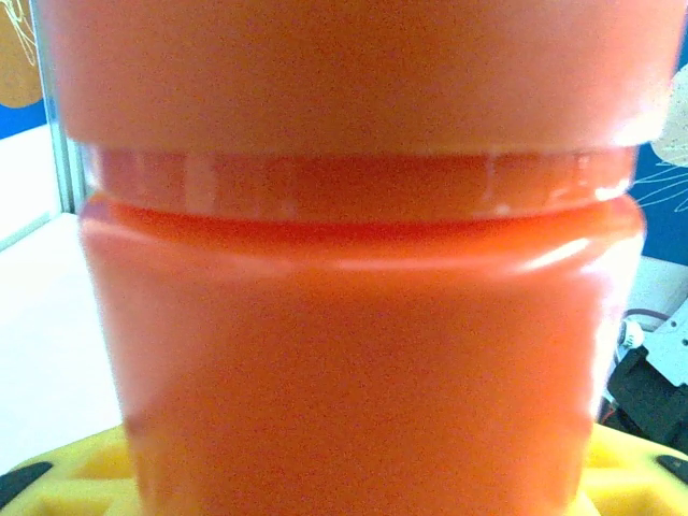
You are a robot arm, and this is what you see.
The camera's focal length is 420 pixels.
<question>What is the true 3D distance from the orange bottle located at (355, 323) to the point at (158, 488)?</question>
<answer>about 3.9 centimetres</answer>
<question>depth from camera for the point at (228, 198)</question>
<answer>about 4.7 centimetres</answer>
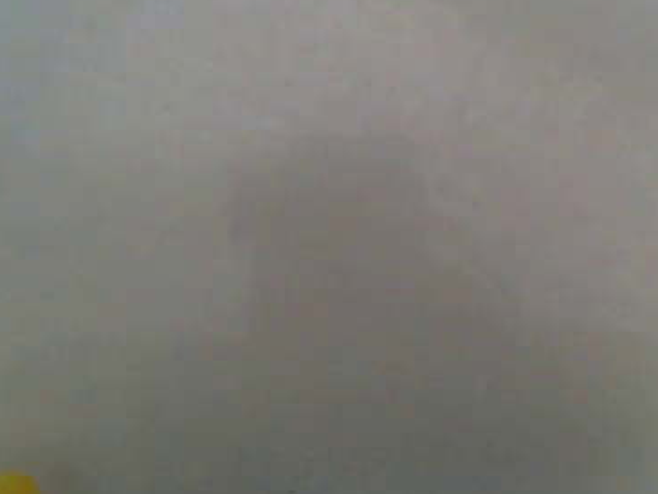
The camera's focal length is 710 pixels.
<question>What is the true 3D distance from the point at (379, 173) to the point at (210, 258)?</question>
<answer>about 2.7 centimetres</answer>
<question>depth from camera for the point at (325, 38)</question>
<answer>about 10.2 centimetres</answer>
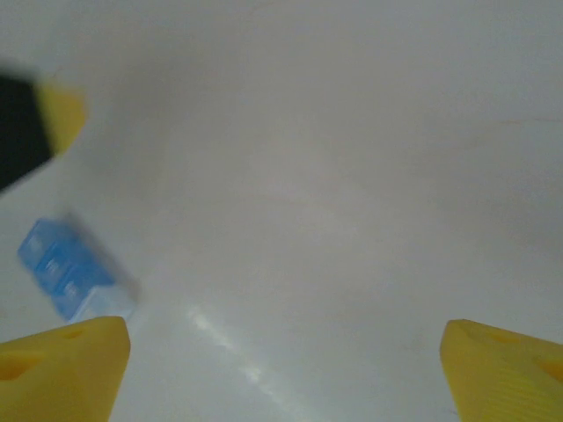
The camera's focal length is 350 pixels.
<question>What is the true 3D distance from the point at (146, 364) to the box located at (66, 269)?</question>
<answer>about 9.7 centimetres</answer>
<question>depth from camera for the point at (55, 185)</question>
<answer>about 31.2 centimetres</answer>
